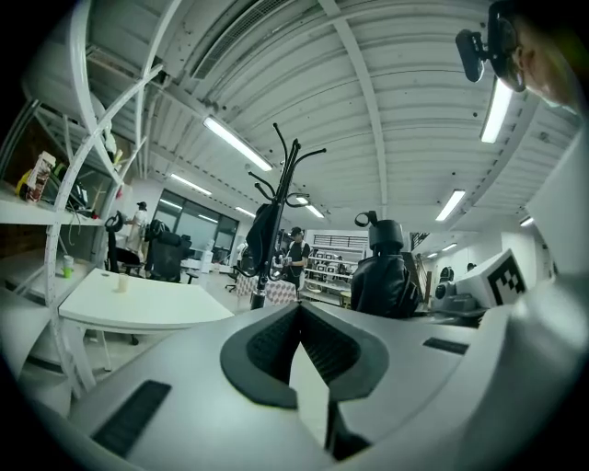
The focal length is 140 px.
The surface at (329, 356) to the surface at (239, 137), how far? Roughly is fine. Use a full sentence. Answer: The distance from the surface at (329, 356) to the surface at (239, 137) is 2.2 m.
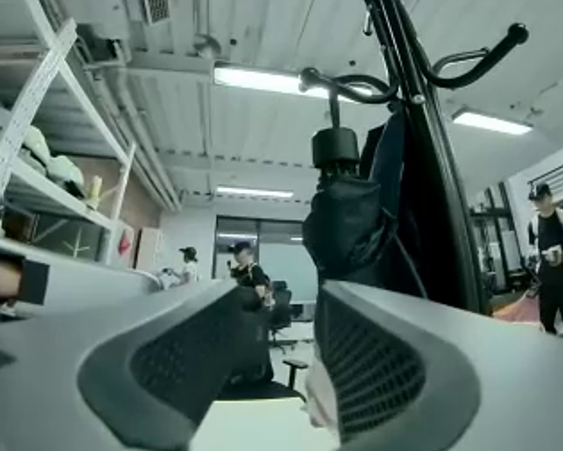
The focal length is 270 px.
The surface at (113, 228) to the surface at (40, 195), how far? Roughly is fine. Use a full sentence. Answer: The distance from the surface at (113, 228) to the surface at (40, 195) is 0.6 m.
